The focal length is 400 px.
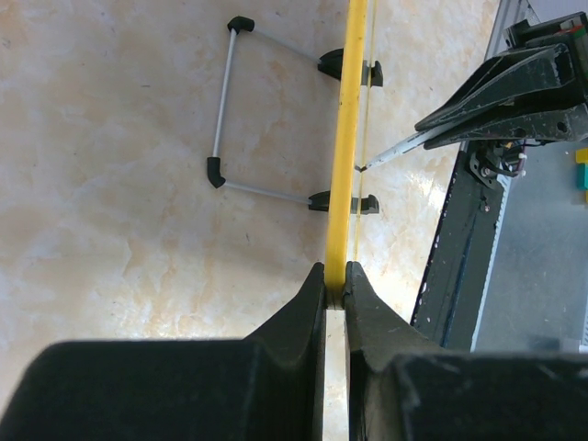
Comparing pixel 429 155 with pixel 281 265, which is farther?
pixel 429 155

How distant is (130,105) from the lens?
313 millimetres

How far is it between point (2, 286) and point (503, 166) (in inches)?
23.96

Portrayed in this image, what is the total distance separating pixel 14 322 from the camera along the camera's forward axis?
0.266m

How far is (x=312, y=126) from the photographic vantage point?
404mm

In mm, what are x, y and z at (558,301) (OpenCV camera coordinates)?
(473, 146, 660)

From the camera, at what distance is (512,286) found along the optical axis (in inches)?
22.80

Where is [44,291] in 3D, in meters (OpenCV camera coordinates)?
(-0.161, 0.046, 0.275)

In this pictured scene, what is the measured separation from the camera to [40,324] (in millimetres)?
273

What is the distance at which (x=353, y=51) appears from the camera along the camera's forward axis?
123 mm

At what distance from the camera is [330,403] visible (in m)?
0.388

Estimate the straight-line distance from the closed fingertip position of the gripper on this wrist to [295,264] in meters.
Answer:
0.233

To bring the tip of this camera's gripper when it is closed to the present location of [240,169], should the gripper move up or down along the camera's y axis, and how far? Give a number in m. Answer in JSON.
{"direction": "up", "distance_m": 0.064}

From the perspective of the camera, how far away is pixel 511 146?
0.592m

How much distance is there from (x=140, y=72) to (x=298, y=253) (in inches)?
7.90

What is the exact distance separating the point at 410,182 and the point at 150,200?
0.302 metres

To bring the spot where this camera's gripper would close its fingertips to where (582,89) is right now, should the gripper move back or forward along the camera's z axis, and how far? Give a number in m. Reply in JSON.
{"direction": "forward", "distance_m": 0.059}

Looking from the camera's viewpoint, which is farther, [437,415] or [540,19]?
[540,19]

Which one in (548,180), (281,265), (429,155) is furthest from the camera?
(548,180)

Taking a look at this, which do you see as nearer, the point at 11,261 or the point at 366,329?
the point at 366,329

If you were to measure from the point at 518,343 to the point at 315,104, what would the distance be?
0.479 m

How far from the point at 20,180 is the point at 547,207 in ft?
2.435

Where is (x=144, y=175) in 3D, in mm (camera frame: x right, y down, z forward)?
(-112, -35, 314)

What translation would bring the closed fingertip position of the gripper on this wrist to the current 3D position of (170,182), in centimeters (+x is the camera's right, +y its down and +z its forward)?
(-11.2, -4.9, 17.6)

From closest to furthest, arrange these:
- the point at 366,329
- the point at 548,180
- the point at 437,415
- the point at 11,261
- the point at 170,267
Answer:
1. the point at 437,415
2. the point at 366,329
3. the point at 11,261
4. the point at 170,267
5. the point at 548,180

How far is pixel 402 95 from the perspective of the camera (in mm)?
484

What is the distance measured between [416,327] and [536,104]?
0.303 metres
